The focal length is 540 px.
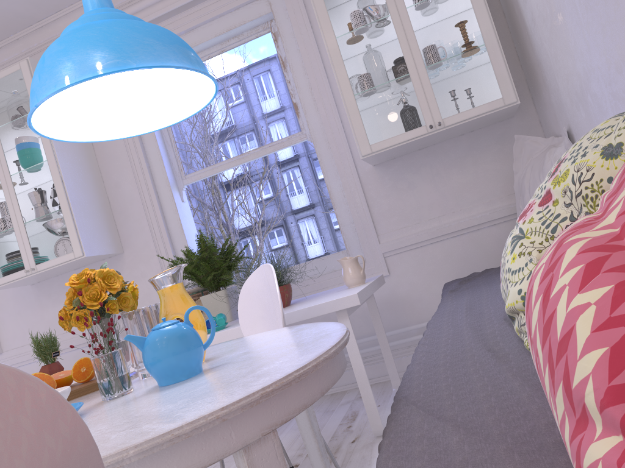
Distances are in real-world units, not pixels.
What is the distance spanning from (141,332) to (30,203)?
2.42 metres

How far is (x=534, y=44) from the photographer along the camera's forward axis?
2499mm

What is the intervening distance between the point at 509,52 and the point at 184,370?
8.55ft

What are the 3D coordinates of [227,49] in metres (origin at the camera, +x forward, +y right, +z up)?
(3.59, -0.56, 1.22)

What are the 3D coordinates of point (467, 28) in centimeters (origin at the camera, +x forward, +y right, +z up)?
(267, 76, 102)

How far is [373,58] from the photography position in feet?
9.19

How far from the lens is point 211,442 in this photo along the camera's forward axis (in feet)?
2.69

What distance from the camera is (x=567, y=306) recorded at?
55 centimetres

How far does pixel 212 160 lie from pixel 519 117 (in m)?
1.94

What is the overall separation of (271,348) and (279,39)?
106 inches

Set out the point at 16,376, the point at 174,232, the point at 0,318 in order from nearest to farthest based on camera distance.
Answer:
the point at 16,376 < the point at 174,232 < the point at 0,318

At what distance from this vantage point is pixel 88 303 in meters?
1.44

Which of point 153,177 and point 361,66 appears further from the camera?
point 153,177

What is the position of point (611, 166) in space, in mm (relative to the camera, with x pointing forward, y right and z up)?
(1030, 568, 128)

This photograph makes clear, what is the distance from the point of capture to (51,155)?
3357 millimetres

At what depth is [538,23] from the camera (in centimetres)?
232

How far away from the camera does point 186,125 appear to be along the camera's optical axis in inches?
146

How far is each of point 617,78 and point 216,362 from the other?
1.40 metres

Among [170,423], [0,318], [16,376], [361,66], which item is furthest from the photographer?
[0,318]

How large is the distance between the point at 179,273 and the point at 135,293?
23cm

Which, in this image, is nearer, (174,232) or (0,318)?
(174,232)

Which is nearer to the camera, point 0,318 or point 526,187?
point 526,187

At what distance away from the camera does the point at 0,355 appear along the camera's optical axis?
4.01 meters
